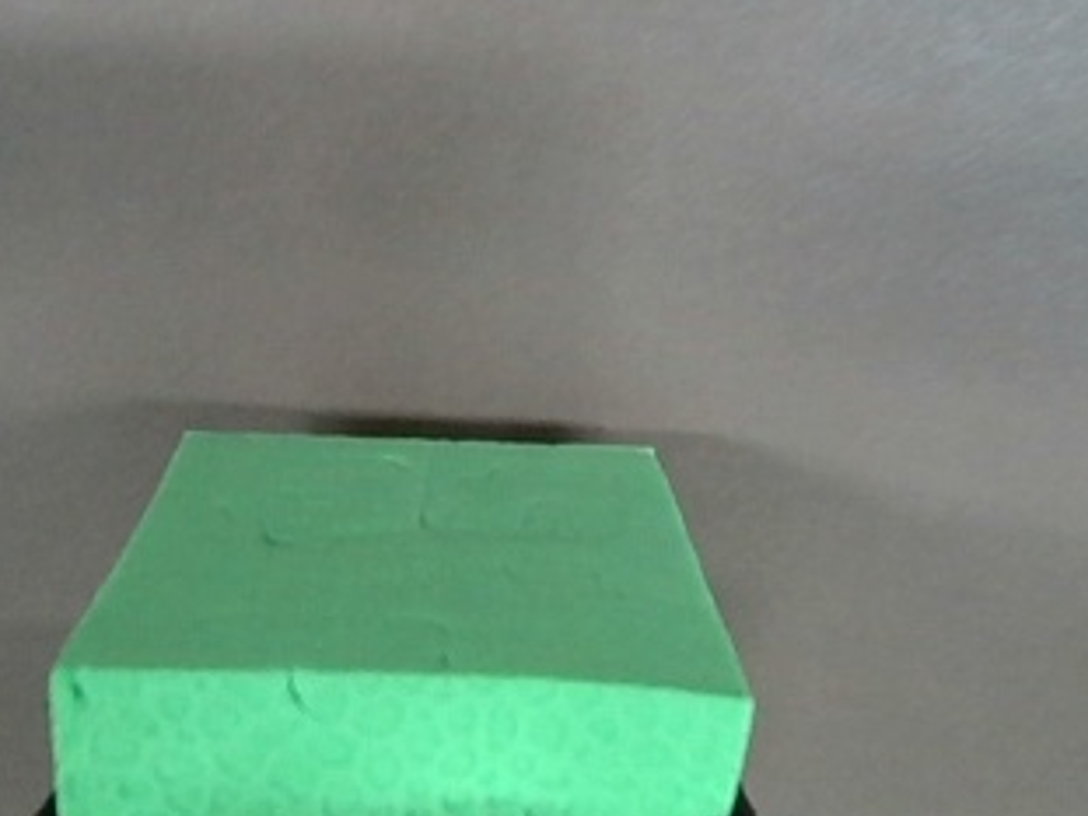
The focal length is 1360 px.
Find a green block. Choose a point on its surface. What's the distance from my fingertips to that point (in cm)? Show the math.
Where the fingertips would meet: pixel (408, 747), depth ≈ 16.4 cm
Green block: pixel (407, 712), depth ≈ 11.4 cm
Ahead = object depth − fingertip depth = 11.4 − 16.4 = -5.0 cm
Right of the fingertips ≈ 0.3 cm
Down from the fingertips ≈ -2.1 cm
Distance = √(ahead² + right² + down²) = √((-5.0)² + 0.3² + (-2.1)²) = 5.4 cm
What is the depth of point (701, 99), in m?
0.184
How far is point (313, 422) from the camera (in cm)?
19.4
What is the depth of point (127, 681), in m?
0.112
